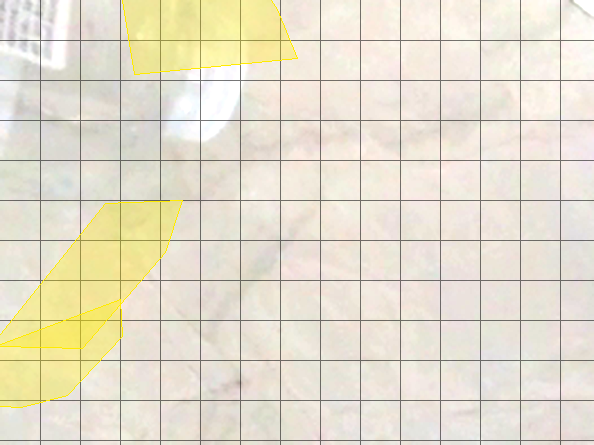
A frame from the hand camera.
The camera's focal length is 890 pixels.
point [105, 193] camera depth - 27 centimeters.
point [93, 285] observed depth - 26 centimeters.
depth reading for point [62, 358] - 25 centimeters.
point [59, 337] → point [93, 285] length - 2 centimeters.
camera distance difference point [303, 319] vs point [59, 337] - 5 centimeters.
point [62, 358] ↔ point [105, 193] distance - 5 centimeters.
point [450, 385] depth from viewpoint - 33 centimeters.
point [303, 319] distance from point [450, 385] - 7 centimeters.
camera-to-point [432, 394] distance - 32 centimeters.
